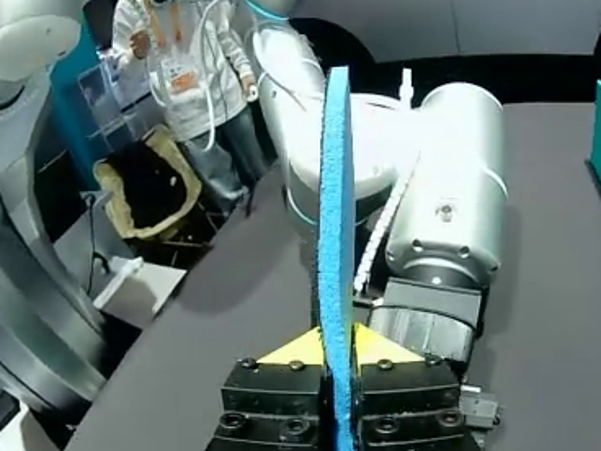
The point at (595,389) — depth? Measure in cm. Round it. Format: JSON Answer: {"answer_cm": 20}
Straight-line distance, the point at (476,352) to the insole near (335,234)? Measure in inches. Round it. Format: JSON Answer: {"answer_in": 11}
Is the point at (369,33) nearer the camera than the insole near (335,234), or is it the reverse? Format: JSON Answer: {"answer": "insole near (335,234)"}
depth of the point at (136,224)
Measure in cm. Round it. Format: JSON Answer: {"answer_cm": 182}
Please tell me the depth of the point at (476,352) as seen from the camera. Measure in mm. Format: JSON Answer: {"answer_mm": 284}
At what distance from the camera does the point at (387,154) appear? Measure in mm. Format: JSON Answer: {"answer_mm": 290}
